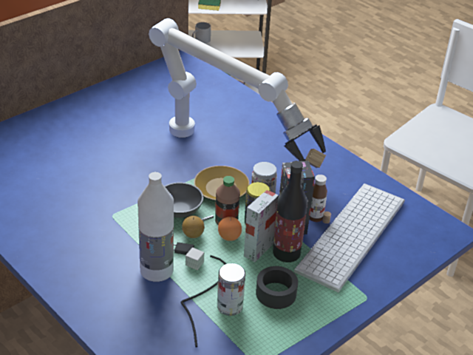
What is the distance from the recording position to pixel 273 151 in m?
2.600

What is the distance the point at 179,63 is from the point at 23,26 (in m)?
0.493

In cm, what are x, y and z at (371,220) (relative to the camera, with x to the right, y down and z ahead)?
(37.9, 11.9, 233.8)

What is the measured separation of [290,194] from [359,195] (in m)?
0.401

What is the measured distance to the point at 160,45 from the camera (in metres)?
2.470

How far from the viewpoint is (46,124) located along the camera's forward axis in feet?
8.709

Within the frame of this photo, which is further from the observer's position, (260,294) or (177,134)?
(177,134)

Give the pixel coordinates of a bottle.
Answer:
[290, 217]

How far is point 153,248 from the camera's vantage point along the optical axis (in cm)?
206.5

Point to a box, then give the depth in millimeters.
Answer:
(260, 225), 2139 millimeters

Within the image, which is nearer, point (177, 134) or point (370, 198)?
point (370, 198)

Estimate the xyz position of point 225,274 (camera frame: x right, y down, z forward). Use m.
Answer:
(-0.027, 0.232, 1.998)

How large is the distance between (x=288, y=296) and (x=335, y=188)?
1.682ft

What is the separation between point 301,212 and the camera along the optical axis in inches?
83.20

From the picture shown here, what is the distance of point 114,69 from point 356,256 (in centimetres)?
115.2

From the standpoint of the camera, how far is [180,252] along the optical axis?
221.1cm

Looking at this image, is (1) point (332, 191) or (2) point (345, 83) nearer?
(1) point (332, 191)

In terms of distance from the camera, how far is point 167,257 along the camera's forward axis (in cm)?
209.9

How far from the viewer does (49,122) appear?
266.4 cm
